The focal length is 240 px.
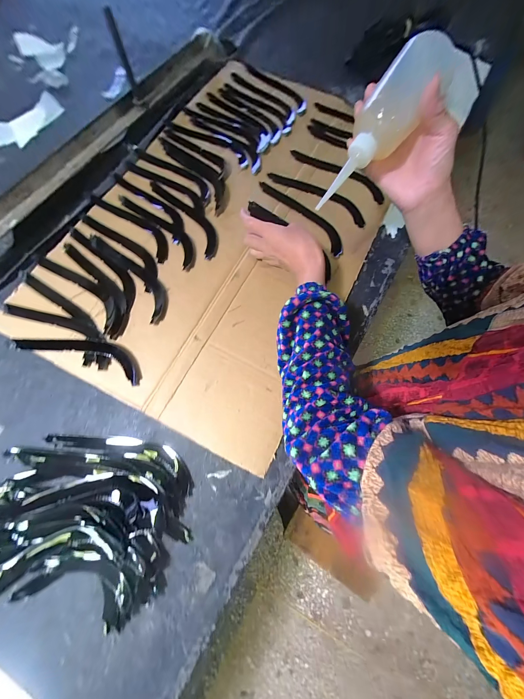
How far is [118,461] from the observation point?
31.9 centimetres

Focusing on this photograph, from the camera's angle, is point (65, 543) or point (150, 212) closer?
point (65, 543)

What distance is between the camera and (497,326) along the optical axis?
0.226 m

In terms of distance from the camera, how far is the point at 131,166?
19.06 inches

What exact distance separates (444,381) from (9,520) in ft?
1.721

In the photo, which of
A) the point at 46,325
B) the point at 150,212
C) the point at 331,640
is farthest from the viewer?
the point at 331,640

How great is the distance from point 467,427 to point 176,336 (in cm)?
35.3

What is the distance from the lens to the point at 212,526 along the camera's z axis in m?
0.317

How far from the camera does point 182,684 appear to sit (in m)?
0.278

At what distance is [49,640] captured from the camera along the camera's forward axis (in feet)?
0.913

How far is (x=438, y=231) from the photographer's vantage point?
328mm

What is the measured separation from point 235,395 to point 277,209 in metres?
0.349

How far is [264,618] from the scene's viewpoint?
3.024 feet

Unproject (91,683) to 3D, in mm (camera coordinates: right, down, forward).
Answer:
(-189, 371, 269)

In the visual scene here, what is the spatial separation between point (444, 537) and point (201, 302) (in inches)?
14.63

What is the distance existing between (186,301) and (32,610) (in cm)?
42.1

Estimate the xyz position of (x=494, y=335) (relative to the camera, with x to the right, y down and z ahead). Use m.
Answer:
(0.215, -0.013, 0.224)

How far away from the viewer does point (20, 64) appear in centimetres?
61.3

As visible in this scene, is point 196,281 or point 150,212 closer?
point 196,281

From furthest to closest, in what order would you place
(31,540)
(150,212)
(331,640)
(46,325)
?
(331,640) → (150,212) → (46,325) → (31,540)

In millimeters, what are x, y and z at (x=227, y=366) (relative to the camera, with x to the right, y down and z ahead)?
(-52, 26, 364)

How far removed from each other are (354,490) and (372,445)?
1.47 inches
